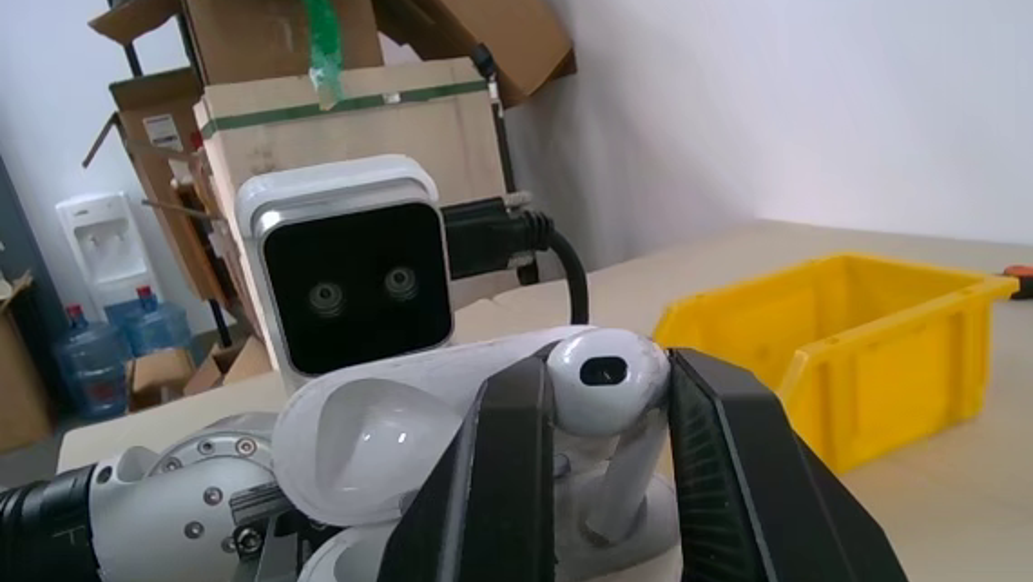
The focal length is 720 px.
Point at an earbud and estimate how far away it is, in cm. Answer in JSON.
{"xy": [609, 374], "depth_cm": 9.6}
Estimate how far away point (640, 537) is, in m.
0.11
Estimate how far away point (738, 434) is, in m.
0.07
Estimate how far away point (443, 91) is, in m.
1.10
